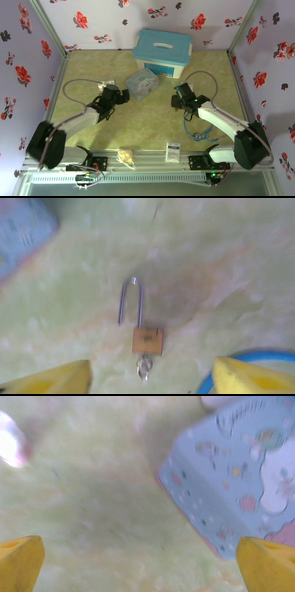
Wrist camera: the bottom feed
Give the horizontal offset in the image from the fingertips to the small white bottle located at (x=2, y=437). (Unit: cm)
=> 11.9 centimeters to the left, approximately.
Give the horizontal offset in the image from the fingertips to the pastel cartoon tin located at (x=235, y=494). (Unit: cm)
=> 7.7 centimeters to the right, approximately.
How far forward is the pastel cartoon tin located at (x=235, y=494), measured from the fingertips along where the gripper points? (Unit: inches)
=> 2.3 inches more.
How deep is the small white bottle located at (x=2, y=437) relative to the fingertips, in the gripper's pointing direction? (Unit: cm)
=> Approximately 8.8 centimeters.
